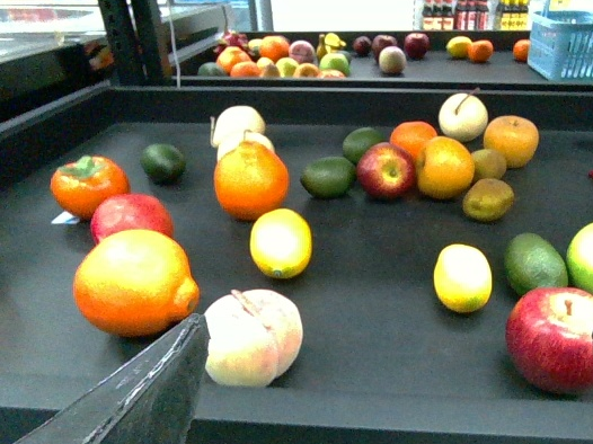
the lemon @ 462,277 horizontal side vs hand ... Right
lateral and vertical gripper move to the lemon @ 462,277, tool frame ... 9 cm to the right, 18 cm down
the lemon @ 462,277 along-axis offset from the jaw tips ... 27 cm
